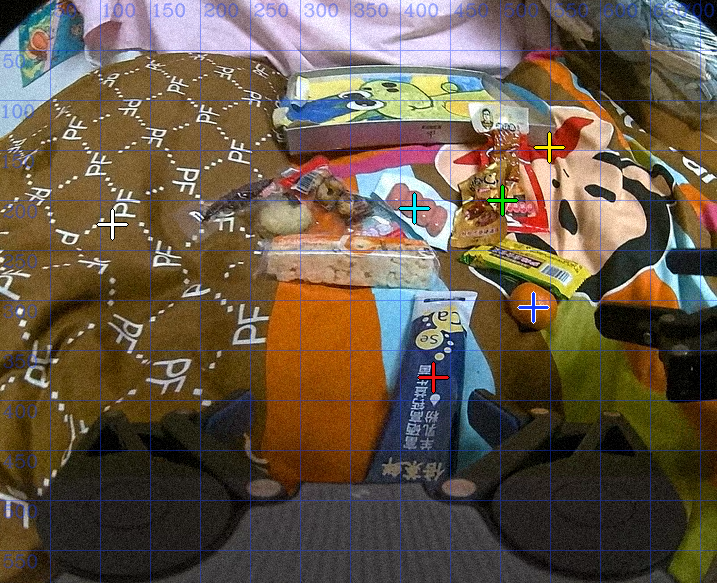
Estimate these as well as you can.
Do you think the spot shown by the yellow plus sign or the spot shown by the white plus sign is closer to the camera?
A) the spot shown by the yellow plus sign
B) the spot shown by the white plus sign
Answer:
B
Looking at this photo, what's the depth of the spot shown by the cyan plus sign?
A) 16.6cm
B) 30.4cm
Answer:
B
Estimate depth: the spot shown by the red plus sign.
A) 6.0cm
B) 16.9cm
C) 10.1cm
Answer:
B
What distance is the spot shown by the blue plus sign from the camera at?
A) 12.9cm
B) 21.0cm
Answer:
B
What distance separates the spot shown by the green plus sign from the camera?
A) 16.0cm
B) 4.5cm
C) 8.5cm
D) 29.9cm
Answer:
D
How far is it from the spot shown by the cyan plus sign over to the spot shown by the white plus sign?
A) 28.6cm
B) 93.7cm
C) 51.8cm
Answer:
A
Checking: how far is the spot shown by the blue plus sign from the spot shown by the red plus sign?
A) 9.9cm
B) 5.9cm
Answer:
A
